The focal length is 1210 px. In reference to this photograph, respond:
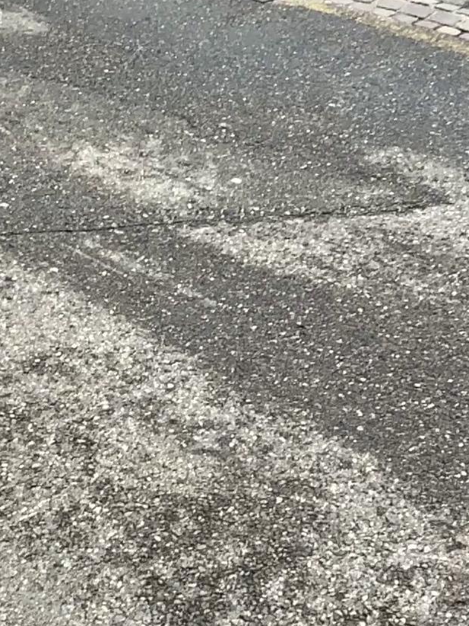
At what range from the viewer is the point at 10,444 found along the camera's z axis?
8.56 feet

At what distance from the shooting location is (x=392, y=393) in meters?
2.93

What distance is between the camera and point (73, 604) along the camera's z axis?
2213mm

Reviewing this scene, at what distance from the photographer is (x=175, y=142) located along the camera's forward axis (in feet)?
13.8

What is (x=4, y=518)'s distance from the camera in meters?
2.40

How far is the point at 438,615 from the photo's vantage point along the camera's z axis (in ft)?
7.46

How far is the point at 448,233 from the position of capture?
3.75 m

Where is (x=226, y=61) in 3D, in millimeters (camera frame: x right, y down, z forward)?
(-33, -1012, 4993)

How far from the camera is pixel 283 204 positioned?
383 centimetres

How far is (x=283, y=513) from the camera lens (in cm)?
250

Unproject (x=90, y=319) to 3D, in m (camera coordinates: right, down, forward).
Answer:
(-0.37, 0.02, 3.10)

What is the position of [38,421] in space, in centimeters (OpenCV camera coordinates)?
(-44, 24, 269)
